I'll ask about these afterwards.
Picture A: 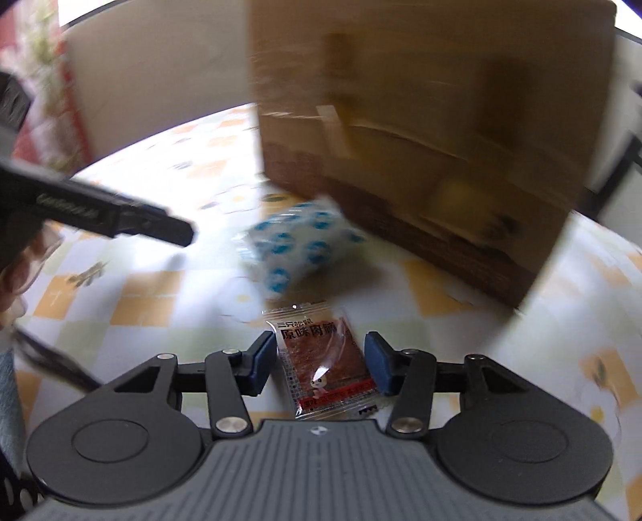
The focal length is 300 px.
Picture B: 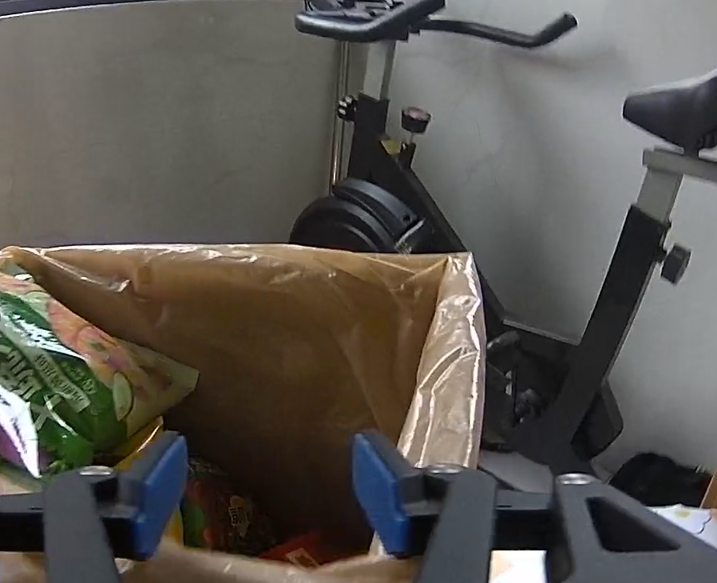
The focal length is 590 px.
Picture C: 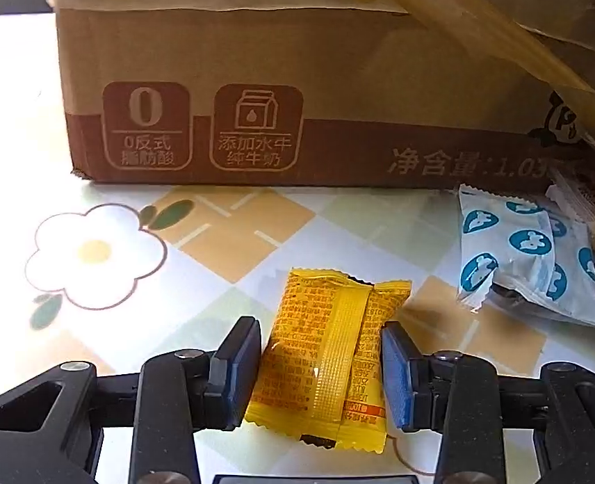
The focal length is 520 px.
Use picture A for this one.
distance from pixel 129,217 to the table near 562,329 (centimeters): 29.7
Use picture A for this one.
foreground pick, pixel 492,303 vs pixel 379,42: pixel 379,42
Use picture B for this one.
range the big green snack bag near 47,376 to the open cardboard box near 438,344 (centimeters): 17.7
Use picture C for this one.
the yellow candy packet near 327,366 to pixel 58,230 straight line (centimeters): 12.4
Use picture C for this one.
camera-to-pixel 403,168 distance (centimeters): 23.7
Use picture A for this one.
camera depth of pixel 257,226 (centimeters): 20.3
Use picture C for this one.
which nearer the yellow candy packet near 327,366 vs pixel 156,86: yellow candy packet near 327,366
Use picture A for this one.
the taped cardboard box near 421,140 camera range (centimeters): 16.6
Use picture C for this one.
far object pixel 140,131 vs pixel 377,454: pixel 140,131
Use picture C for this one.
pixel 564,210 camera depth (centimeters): 23.8
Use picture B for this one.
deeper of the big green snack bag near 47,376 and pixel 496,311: pixel 496,311
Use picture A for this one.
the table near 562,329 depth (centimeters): 16.6
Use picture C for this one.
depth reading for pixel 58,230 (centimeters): 20.0
